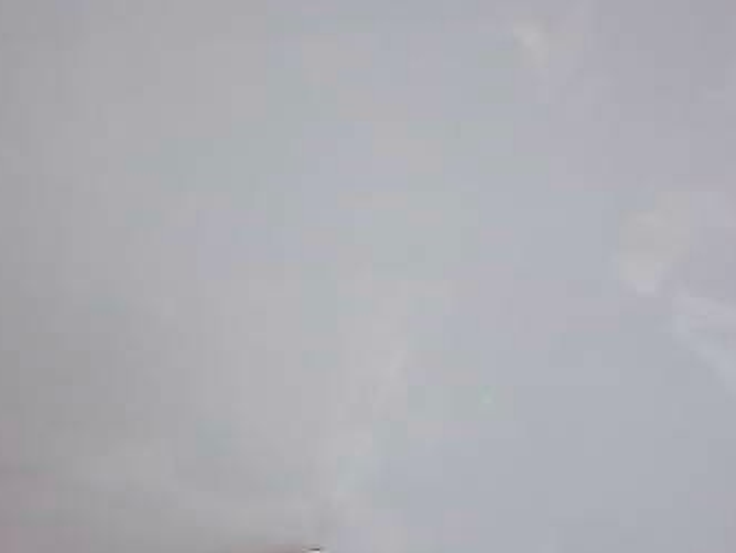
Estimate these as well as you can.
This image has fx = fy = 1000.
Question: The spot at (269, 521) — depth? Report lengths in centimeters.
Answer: 20.2 cm

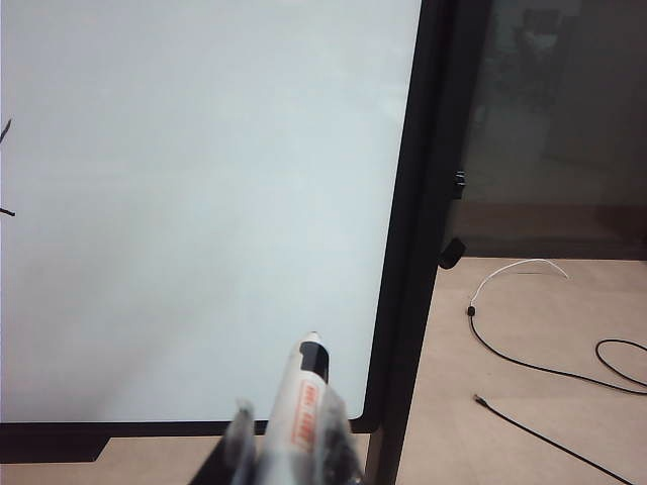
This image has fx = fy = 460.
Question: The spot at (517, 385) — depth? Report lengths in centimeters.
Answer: 142.2 cm

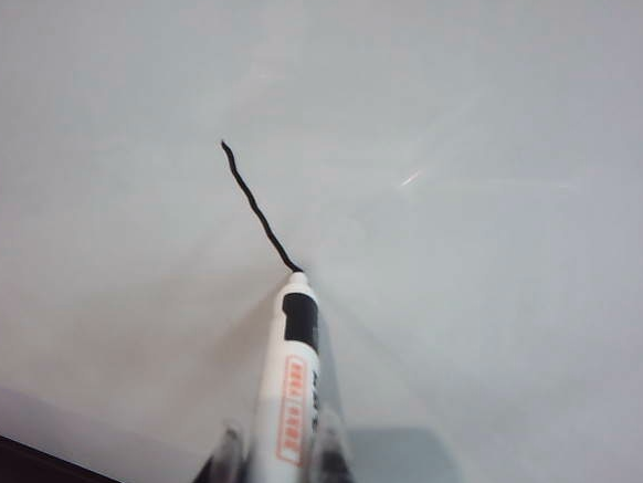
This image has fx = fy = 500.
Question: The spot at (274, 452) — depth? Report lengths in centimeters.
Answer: 8.8 cm

